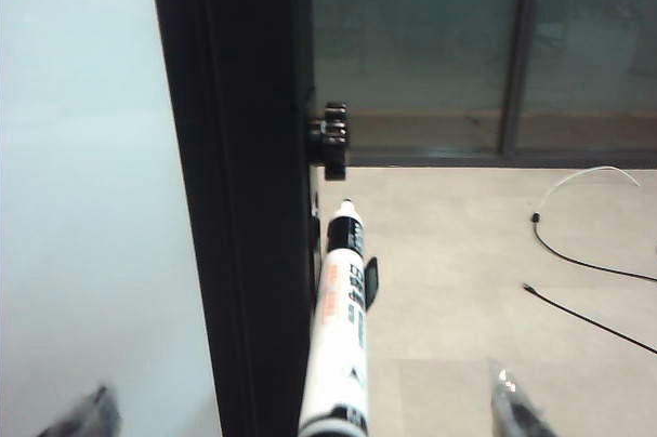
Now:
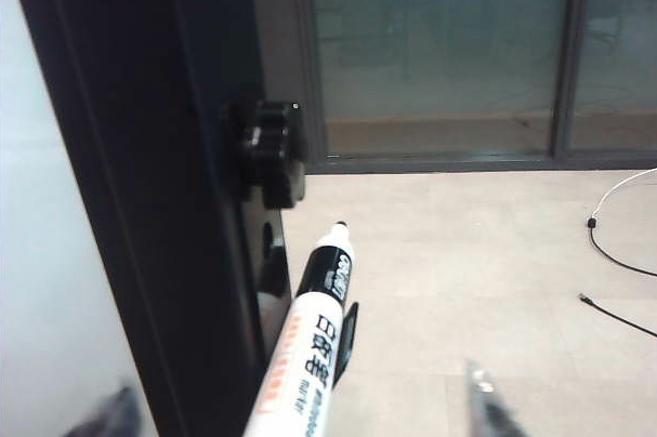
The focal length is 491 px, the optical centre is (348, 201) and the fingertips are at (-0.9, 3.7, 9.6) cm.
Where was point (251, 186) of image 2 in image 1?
[310, 164]
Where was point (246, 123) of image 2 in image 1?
[312, 117]
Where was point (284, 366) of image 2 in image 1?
[333, 295]
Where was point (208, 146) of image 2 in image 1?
[299, 133]
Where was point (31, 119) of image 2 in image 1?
[153, 105]
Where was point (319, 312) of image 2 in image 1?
[350, 262]
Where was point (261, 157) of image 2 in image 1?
[330, 142]
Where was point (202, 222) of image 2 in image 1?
[287, 187]
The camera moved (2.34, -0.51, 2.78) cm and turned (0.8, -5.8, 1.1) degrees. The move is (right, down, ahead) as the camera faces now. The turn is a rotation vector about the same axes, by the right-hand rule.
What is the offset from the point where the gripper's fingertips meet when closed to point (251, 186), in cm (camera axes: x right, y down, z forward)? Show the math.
Same point in image 1: (310, 164)
Lens distortion: small
Without the rotation = (310, 164) rotated by (-0.8, 5.8, -1.1) degrees = (359, 171)
Shift in x = 359 − 251 = 108 px
Pixels from centre = 359 − 348 = 11 px
Depth = (focal length × move right − pixels from centre × move ahead) / shift = (491 × 2.34 − 11 × 2.78) / 108 = (1148.94 − 30.58) / 108 = 1118.36 / 108 = 10.4 cm
Right of the camera = (x − centre x) × depth / focal length = (251 − 348) × 10.4 / 491 = -2.1 cm
Down from the camera = (y − centre y) × depth / focal length = (186 − 201) × 10.4 / 491 = -0.3 cm
Offset = (right, down, depth) − fingertips = (-2.1, -0.3, 10.4) − (-0.9, 3.7, 9.6) = (-1.2, -4.0, 0.8) cm
Would the fingertips close on that exact spot? no
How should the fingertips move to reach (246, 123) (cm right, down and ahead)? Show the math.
Same point in image 1: (312, 117)
Lens distortion: small
Without the rotation = (312, 117) rotated by (-0.8, 5.8, -1.1) degrees = (360, 124)
Shift in x = 360 − 246 = 114 px
Pixels from centre = 360 − 348 = 12 px
Depth = (focal length × move right − pixels from centre × move ahead) / shift = (491 × 2.34 − 12 × 2.78) / 114 = (1148.94 − 33.36) / 114 = 1115.58 / 114 = 9.8 cm
Right of the camera = (x − centre x) × depth / focal length = (246 − 348) × 9.8 / 491 = -2.0 cm
Down from the camera = (y − centre y) × depth / focal length = (123 − 201) × 9.8 / 491 = -1.6 cm
Offset = (right, down, depth) − fingertips = (-2.0, -1.6, 9.8) − (-0.9, 3.7, 9.6) = (-1.1, -5.3, 0.2) cm
Would the fingertips close on that exact spot? no
